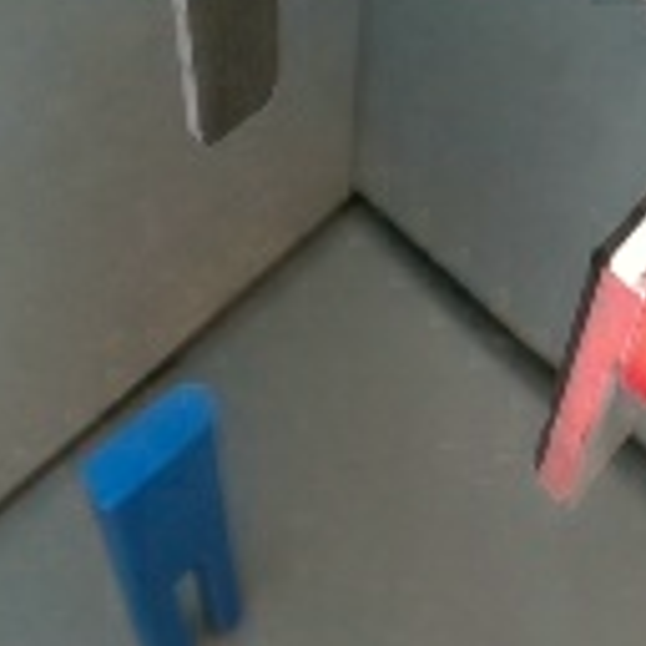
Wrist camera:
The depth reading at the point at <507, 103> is 38 cm.
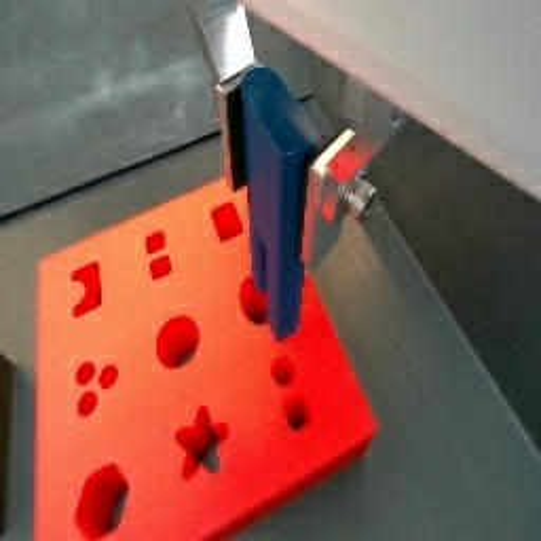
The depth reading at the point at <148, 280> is 30 cm.
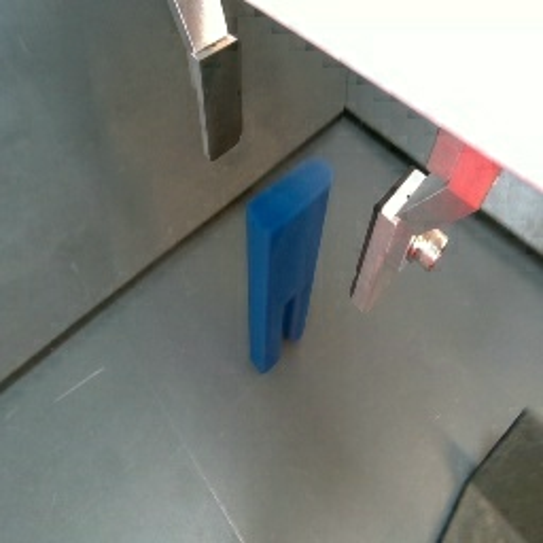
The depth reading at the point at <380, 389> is 20 cm.
